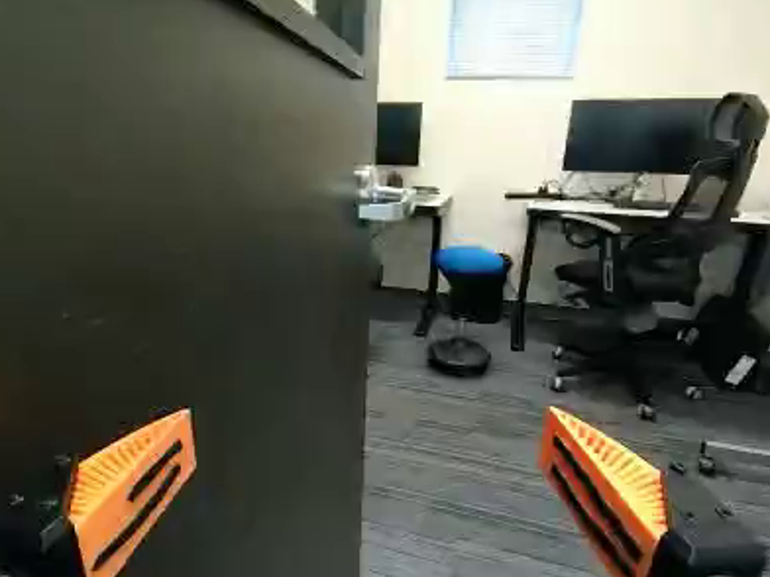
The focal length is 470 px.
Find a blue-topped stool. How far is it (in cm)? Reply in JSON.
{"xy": [476, 271], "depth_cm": 205.9}
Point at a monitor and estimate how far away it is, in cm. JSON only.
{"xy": [397, 118], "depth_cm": 272.0}
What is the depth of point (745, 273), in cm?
247.5
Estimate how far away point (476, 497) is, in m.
1.523
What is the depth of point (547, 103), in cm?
264.3
